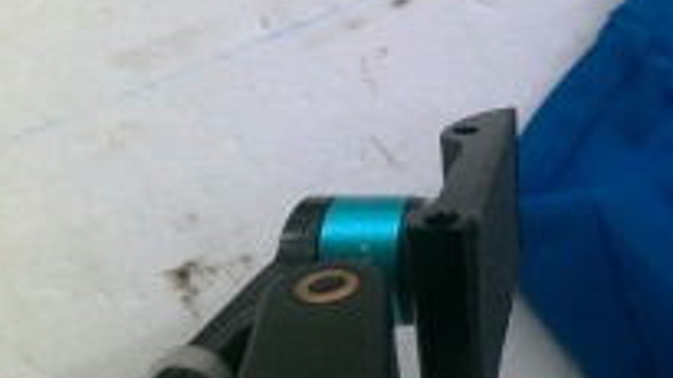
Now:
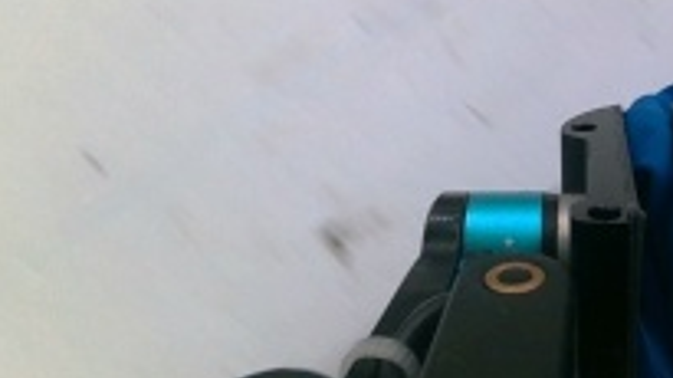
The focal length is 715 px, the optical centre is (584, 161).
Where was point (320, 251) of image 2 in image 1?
[163, 294]
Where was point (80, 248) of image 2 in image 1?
out of view
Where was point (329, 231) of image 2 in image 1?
[180, 271]
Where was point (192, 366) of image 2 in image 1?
out of view
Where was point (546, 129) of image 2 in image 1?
hidden
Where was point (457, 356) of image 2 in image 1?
on the gripper
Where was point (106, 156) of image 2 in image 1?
out of view
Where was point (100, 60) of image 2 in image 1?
out of view
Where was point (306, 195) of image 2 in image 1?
[159, 221]
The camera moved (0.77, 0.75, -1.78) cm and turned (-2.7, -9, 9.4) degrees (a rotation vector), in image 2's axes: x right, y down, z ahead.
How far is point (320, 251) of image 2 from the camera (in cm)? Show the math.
Match in image 1: (163, 294)
Lens distortion: small
Without the rotation = (163, 294) rotated by (2.7, 9, -9.4) degrees = (327, 304)
Disparity in y = 304 − 251 = 53 px
Pixels from centre = 304 − 161 = 143 px
Depth = (focal length × move down − pixels from centre × move ahead) ÷ disparity = (715 × 0.75 − 143 × (-1.78)) ÷ 53 = (536.25 − (-254.54)) ÷ 53 = 790.79 ÷ 53 = 14.9 cm
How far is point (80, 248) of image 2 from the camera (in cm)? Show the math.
Match in image 1: out of view, so can't triangulate
Depth by eye ≈ 14.4 cm
